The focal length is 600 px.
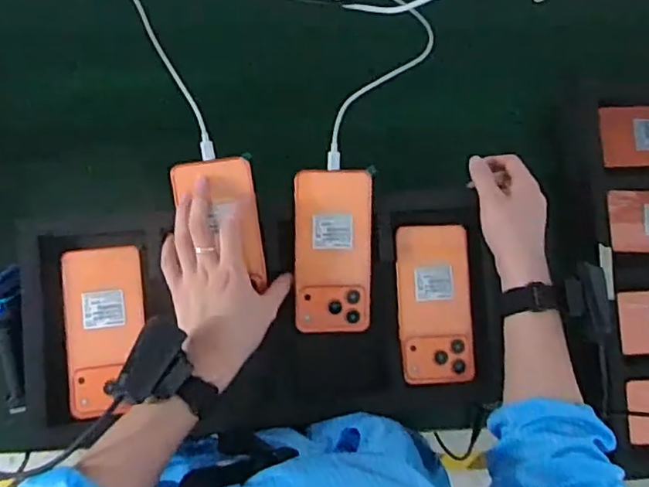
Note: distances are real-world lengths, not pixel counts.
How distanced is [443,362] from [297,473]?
22.2 cm

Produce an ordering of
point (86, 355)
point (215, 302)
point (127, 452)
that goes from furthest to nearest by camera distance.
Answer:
1. point (86, 355)
2. point (215, 302)
3. point (127, 452)

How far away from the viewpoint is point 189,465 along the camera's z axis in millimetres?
540

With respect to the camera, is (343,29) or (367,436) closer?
(367,436)

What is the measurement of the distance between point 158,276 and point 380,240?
22.4 cm

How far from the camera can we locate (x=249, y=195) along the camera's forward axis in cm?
57.9

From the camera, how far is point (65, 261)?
0.58 metres

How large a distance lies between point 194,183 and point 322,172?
125 millimetres

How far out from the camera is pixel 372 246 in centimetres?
60.5

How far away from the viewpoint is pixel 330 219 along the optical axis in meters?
0.59

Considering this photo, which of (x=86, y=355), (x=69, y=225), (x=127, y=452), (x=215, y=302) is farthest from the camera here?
(x=69, y=225)

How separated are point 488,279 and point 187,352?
311 mm

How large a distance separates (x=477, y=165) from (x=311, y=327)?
240 mm

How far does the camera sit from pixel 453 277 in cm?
61.4

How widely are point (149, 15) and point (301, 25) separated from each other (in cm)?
14.1

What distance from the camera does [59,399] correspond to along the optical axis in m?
0.57

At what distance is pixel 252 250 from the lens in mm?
587

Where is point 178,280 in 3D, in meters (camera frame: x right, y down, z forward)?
(-0.136, 0.035, 0.556)

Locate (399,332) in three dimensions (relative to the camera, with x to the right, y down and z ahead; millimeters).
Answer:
(77, 90, 609)

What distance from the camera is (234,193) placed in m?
0.57

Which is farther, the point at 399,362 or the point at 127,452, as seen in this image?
the point at 399,362

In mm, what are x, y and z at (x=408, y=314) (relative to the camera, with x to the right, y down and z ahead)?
(86, 72, 610)

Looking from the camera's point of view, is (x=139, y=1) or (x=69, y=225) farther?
(x=69, y=225)
